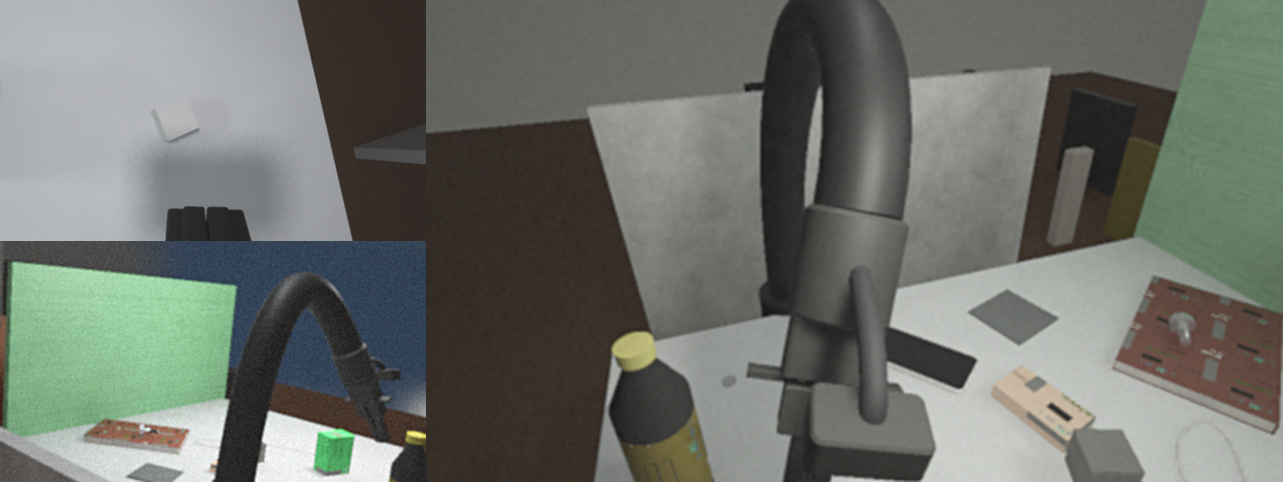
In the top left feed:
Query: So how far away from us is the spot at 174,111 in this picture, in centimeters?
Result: 22.1 centimeters.
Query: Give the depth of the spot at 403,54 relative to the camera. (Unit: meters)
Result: 1.335 meters.
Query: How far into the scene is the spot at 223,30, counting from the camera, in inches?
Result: 10.6 inches.
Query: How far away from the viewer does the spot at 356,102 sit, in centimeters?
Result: 123.5 centimeters.
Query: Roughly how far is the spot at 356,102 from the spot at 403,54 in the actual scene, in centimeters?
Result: 32.2 centimeters.
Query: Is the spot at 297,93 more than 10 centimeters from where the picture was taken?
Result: Yep.
